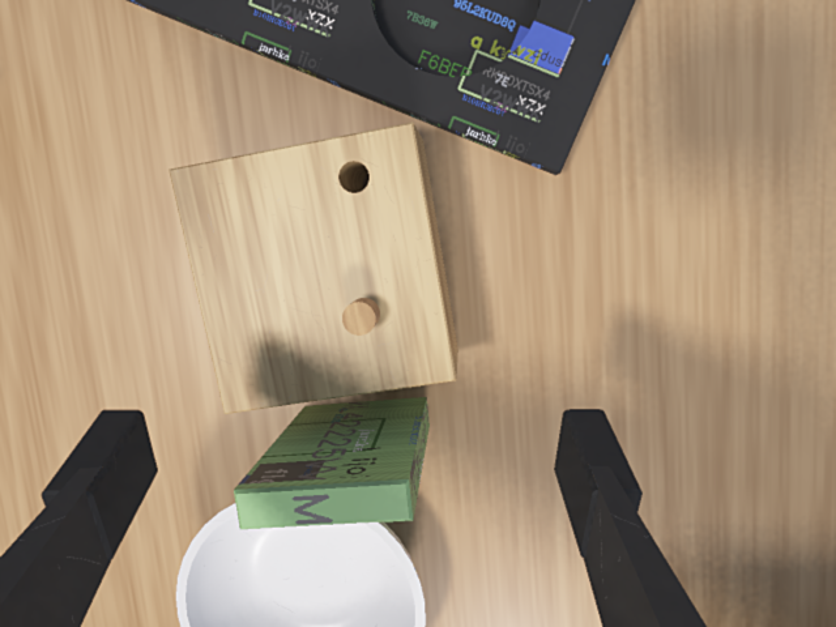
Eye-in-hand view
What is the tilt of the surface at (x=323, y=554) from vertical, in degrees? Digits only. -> 90
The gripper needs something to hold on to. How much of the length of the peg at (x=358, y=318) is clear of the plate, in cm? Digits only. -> 0.8
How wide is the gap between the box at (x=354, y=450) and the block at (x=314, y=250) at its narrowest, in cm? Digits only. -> 1.1
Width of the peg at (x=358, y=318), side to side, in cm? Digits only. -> 0.9
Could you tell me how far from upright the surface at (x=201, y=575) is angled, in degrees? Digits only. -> 23
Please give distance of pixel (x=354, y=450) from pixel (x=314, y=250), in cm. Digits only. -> 5.4
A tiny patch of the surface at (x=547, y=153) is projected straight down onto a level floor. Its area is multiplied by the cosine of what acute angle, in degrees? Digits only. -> 0
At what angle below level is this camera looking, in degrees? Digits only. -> 80
